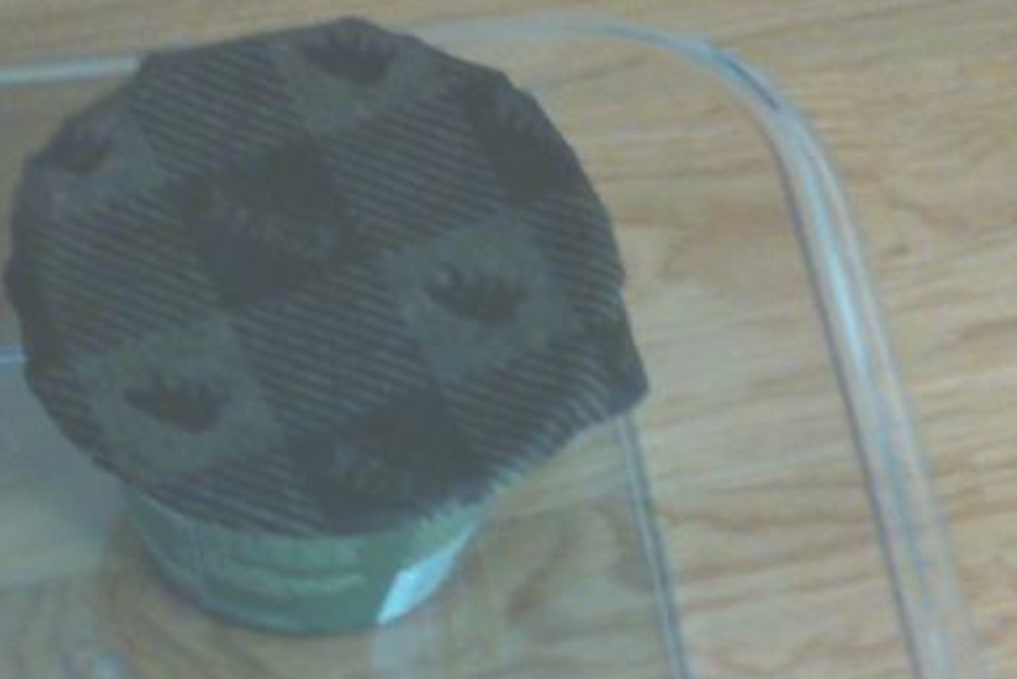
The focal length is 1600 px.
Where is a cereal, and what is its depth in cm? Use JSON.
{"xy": [318, 278], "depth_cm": 24.9}
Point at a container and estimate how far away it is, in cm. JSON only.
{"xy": [915, 675], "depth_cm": 32.5}
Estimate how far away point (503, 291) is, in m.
0.25
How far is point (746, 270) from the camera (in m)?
0.36
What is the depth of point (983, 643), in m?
0.33
